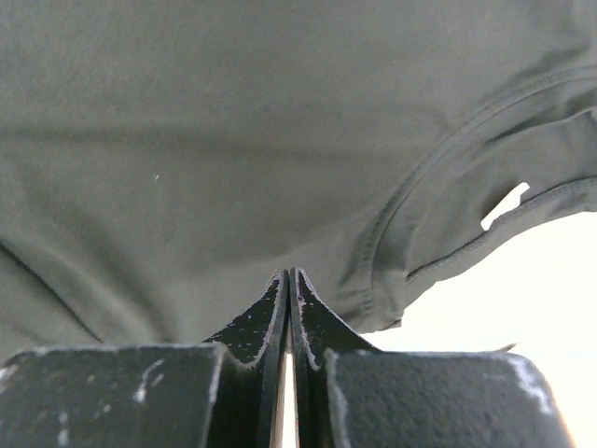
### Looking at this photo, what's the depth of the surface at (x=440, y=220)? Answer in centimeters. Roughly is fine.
~19 cm.

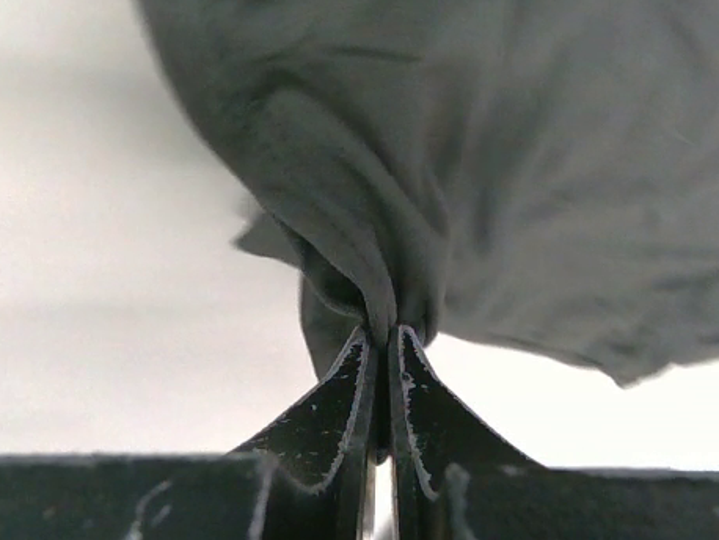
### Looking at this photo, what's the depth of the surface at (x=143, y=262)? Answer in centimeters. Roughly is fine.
~19 cm.

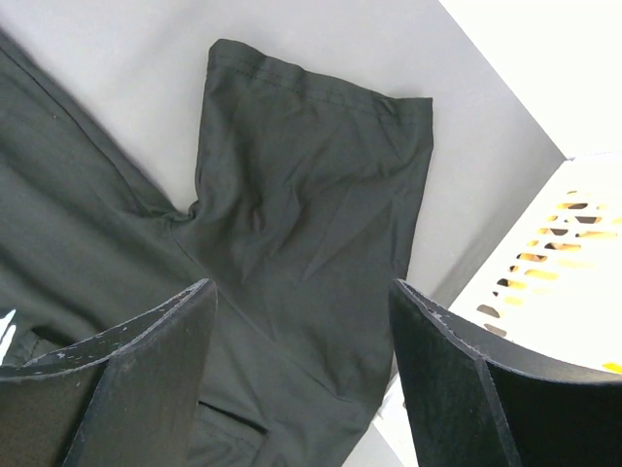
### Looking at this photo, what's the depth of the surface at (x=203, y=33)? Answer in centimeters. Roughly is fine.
~24 cm.

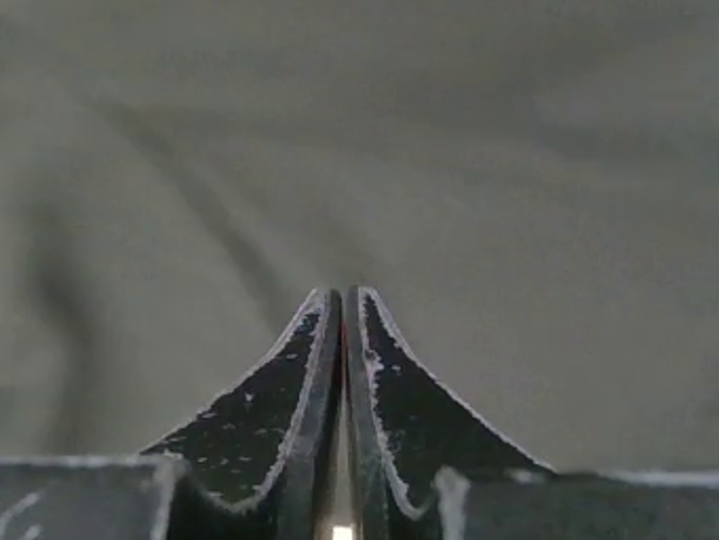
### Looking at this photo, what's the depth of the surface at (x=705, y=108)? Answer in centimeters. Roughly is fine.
~18 cm.

